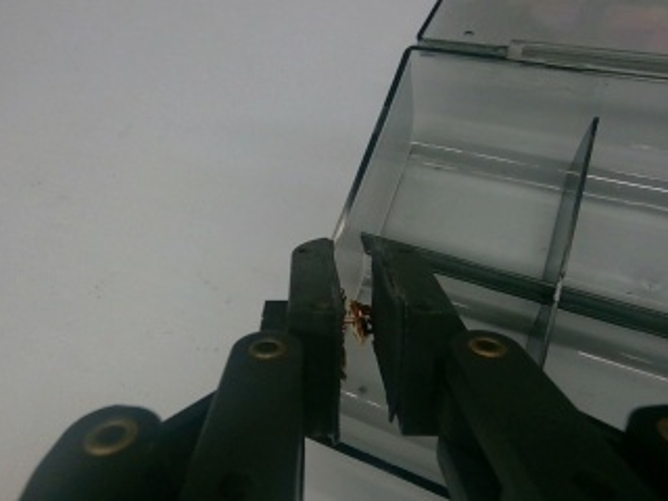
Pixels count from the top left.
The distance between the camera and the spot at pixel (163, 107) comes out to 0.220 m.
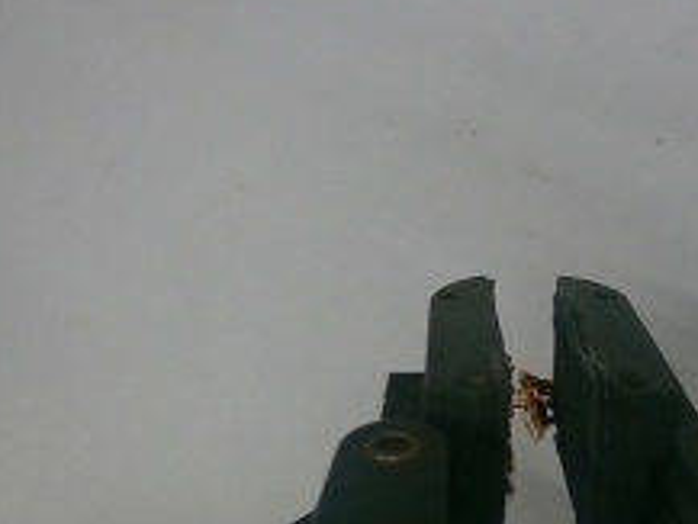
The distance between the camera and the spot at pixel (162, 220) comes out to 0.195 m.
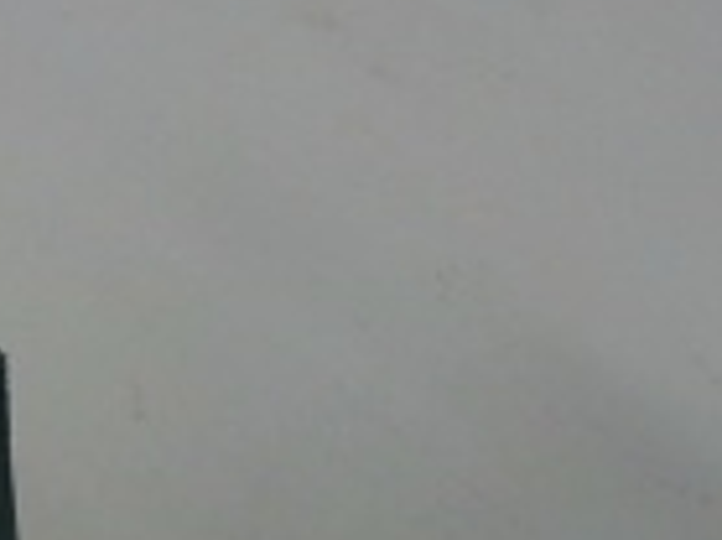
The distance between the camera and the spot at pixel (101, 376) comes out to 0.209 m.
